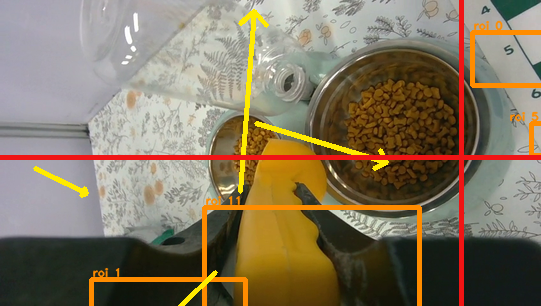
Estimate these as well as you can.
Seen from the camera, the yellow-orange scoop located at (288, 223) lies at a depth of nine centimetres.
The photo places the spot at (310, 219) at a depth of nine centimetres.
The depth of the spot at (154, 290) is four centimetres.
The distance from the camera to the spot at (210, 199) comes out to forty-two centimetres.
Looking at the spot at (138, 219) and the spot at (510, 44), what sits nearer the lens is the spot at (510, 44).
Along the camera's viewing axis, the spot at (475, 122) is eighteen centimetres out.
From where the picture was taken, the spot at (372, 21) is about twenty-seven centimetres away.
